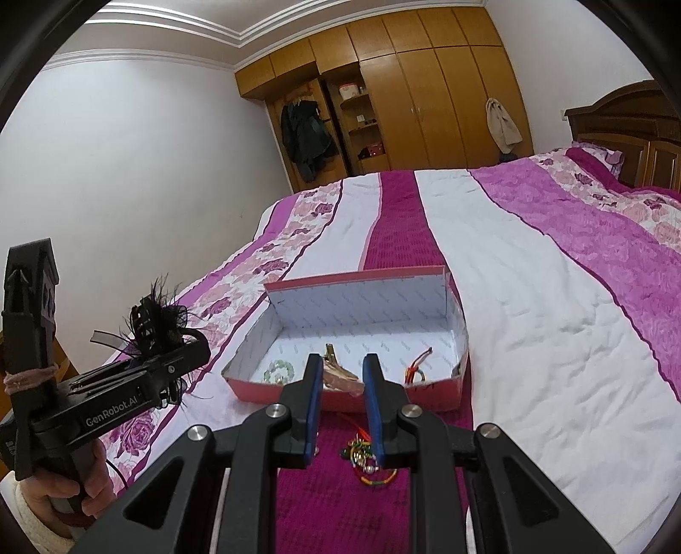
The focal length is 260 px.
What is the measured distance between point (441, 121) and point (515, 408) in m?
2.665

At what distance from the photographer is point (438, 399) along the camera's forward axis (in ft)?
0.714

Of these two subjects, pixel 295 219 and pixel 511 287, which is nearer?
pixel 511 287

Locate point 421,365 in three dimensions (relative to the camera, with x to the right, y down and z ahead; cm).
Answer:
(9.4, 8.0, 28.7)

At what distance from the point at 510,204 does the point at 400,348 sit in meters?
0.780

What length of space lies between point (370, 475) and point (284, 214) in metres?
1.274

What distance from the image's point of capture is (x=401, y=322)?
37.0 centimetres

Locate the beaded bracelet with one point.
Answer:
(366,465)

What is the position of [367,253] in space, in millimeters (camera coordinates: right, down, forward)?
(64, -103, 632)

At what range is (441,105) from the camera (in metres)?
1.893

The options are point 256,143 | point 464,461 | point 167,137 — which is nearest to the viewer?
point 464,461

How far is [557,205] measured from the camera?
63.7 centimetres

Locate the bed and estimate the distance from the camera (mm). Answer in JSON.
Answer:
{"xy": [532, 298], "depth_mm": 308}

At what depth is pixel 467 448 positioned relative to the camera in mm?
60

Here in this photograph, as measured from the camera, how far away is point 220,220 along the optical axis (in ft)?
6.848

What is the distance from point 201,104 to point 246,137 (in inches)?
28.20

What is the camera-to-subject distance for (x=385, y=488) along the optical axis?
0.566 feet

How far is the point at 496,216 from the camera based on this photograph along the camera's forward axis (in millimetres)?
666

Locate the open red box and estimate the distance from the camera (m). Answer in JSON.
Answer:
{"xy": [362, 277], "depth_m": 0.350}

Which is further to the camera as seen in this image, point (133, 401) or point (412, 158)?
point (412, 158)
